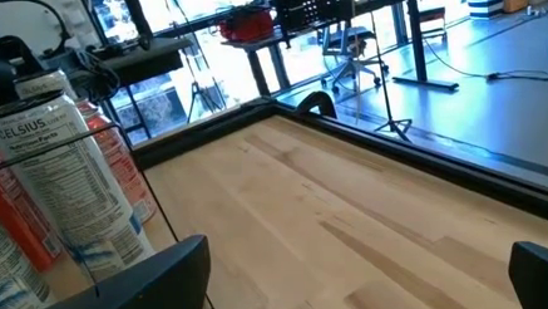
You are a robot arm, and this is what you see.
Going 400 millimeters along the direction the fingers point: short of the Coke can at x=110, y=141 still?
no

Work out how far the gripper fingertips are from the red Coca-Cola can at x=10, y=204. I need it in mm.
~397 millimeters

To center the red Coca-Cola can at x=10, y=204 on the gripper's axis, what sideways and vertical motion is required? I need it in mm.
left 301 millimeters, down 87 millimeters

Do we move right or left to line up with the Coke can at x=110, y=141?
left

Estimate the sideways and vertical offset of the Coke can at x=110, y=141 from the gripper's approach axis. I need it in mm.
left 219 millimeters, down 39 millimeters

